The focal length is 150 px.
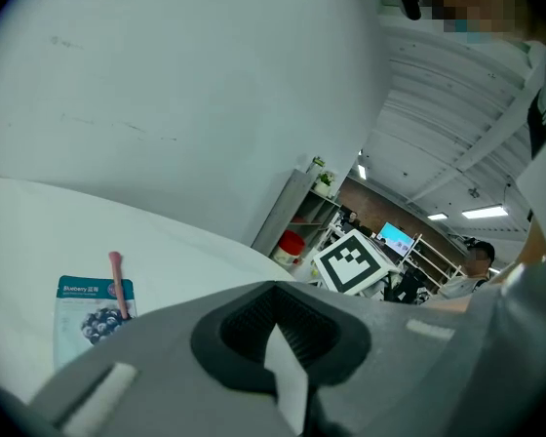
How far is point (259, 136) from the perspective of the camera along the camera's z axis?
19.42 inches

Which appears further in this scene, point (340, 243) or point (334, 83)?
point (334, 83)

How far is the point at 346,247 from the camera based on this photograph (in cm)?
15.9

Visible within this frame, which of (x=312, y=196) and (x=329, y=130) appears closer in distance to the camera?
(x=329, y=130)

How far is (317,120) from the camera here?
0.642 meters

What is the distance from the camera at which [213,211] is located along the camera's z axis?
0.548 m

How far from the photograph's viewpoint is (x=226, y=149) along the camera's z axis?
0.440 meters

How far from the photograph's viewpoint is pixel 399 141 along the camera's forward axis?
1.923m

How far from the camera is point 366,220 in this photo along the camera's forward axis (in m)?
4.146

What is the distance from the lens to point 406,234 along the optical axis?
11.658 feet

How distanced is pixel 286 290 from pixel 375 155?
3968 mm

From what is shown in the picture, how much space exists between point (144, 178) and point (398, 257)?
17.988 feet

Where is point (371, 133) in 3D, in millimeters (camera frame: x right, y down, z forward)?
(1880, -1590, 2219)

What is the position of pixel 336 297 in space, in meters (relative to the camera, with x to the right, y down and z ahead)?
(0.041, 0.051, 0.085)

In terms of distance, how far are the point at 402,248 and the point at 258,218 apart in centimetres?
494.7

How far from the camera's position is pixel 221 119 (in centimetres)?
36.8

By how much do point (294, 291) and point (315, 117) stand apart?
0.780 m

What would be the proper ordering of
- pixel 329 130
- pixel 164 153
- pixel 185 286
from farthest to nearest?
pixel 329 130
pixel 164 153
pixel 185 286

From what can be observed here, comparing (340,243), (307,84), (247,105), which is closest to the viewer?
(340,243)

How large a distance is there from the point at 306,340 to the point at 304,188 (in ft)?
2.266

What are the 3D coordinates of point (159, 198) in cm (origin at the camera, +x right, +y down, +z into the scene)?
(-34.0, -5.6, 37.4)

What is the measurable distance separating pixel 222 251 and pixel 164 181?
26.4cm
